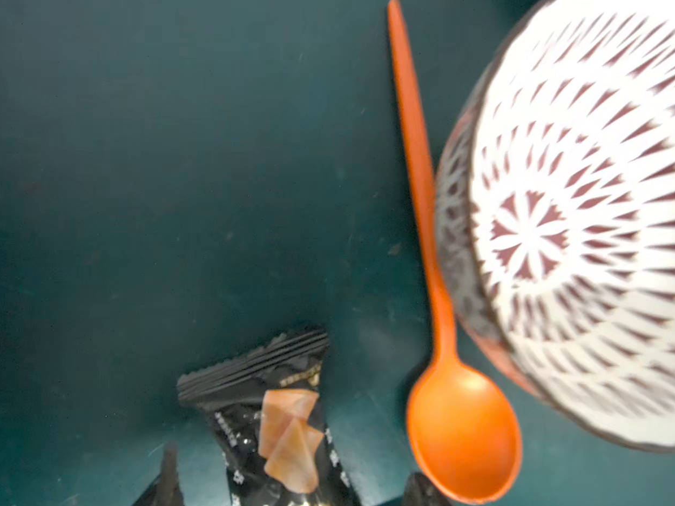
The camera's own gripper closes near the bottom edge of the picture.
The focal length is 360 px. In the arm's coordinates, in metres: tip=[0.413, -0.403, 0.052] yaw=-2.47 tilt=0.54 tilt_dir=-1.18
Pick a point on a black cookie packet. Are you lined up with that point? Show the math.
Black cookie packet: at (286, 468)
Going straight down, the gripper lands at: (283, 454)
Error right in the picture ≈ 0.000 m
Error up in the picture ≈ -0.004 m
Picture right, in the arm's axes = (cos(yaw), sin(yaw)) = (cos(-2.47), sin(-2.47)) = (-0.783, -0.622)
Picture up, in the arm's axes = (-sin(yaw), cos(yaw)) = (0.622, -0.783)
Move = error right × picture right + error up × picture up = 0.000 × (-0.783, -0.622) + (-0.004) × (0.622, -0.783) = (-0.002, 0.003) m
Goal = tip + move = (0.413, -0.403) + (-0.002, 0.003) = (0.411, -0.400) m
Length of the move = √((-0.002)² + 0.003²) = 0.004 m
Lined up (within 0.02 m)? 0.004 < 0.02, so yes
